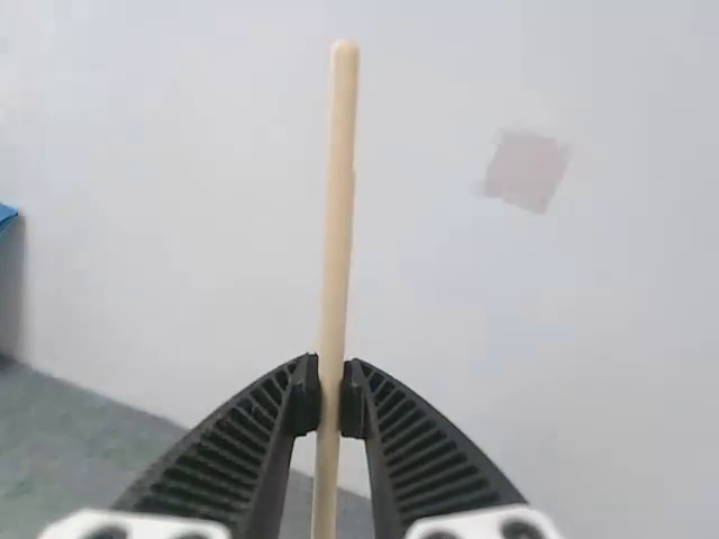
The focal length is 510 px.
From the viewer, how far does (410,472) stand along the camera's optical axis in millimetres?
88

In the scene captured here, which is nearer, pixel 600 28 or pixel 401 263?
pixel 600 28

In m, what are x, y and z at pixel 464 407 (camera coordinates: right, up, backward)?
(0.092, -0.133, -0.492)

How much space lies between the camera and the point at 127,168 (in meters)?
0.514

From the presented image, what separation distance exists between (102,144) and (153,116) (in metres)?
0.069

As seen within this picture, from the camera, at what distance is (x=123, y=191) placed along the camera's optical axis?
0.523 meters

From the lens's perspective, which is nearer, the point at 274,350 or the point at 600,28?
the point at 600,28

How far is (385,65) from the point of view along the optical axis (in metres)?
0.421

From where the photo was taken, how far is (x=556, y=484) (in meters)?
0.490

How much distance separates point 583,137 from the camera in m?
0.402

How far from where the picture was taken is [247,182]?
483mm

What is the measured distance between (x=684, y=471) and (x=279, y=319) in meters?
0.403

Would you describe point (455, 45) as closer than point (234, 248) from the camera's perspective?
Yes

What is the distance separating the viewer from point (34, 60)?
1.652 feet

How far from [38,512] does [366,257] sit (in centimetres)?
36.1

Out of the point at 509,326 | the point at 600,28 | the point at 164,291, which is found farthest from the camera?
the point at 164,291

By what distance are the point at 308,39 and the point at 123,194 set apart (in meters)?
0.253

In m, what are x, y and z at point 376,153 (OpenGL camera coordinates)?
(0.006, 0.103, -0.445)

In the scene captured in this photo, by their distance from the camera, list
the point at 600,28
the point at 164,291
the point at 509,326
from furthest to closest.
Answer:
the point at 164,291
the point at 509,326
the point at 600,28

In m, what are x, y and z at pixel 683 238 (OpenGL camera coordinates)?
(0.249, 0.025, -0.403)

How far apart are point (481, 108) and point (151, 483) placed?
39.1 centimetres

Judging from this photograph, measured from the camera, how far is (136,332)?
22.58 inches

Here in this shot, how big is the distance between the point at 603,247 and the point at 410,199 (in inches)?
6.54
